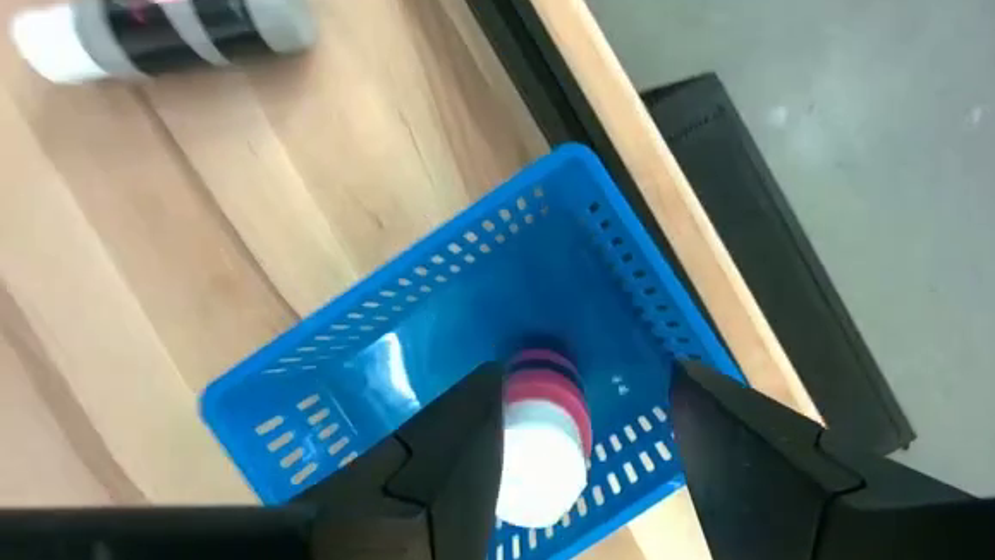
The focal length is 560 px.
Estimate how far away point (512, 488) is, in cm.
13.6
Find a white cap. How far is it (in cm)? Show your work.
Pixel: (543, 478)
Opposite edges: (539, 526), (549, 401)
Size in the image = sqrt((549 - 539)^2 + (526 - 401)^2) = 125 px
Actual size: about 3.1 cm
Distance = focal length * actual size / size in the image = 560 * 3.1 / 125 = 13.9 cm
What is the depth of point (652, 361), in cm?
23.5
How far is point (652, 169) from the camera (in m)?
0.233
